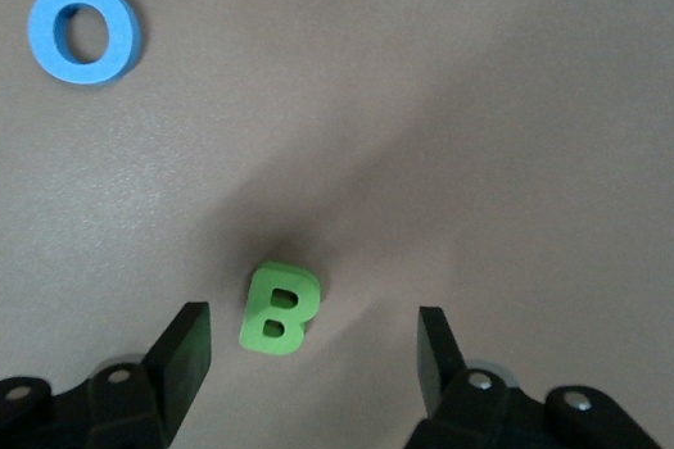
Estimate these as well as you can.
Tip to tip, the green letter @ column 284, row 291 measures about 1.3 in.
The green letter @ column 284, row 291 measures 0.9 in across.
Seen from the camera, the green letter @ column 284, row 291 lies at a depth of 7.0 in.
